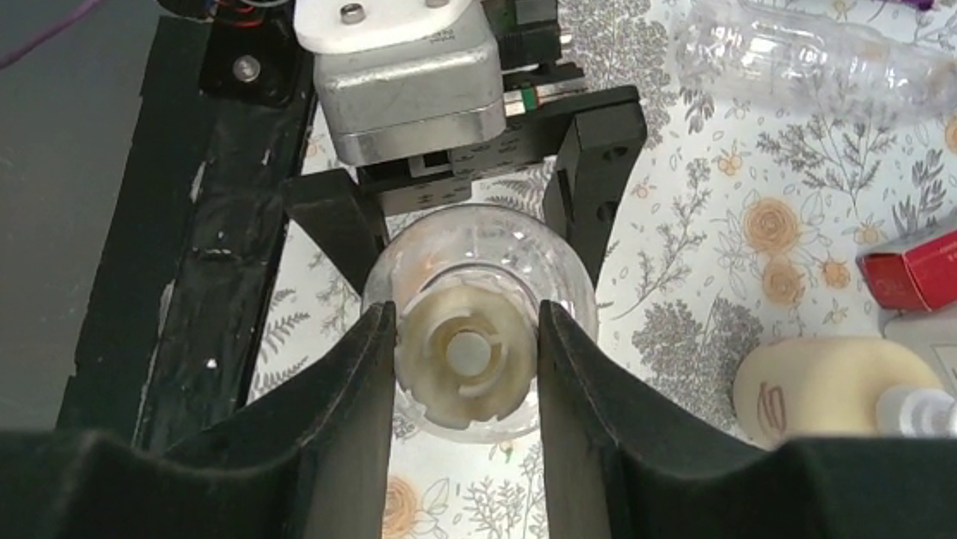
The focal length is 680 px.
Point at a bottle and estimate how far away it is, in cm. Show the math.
Position in the image: (778, 59)
Opposite edges: (829, 114), (846, 24)
Size in the image = √((846 − 829)² + (114 − 24)²) = 92 px
Real size ≈ 6.0 cm
Distance = focal length × real size / size in the image = 680 × 6.0 / 92 = 44.3 cm
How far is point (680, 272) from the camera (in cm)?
47.1
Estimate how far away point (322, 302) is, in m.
0.469
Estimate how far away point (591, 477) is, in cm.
7.9
